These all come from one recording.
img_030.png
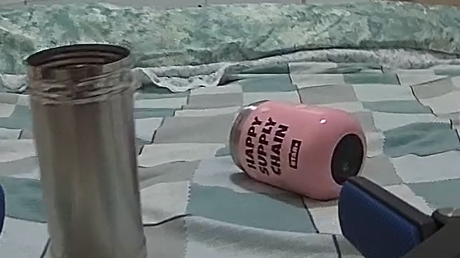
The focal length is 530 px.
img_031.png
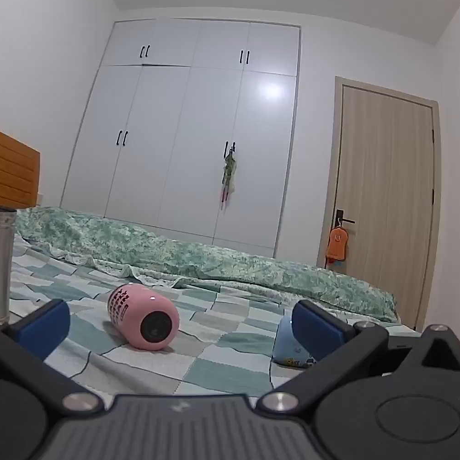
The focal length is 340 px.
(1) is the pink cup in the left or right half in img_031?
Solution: left
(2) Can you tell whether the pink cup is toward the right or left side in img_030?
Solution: right
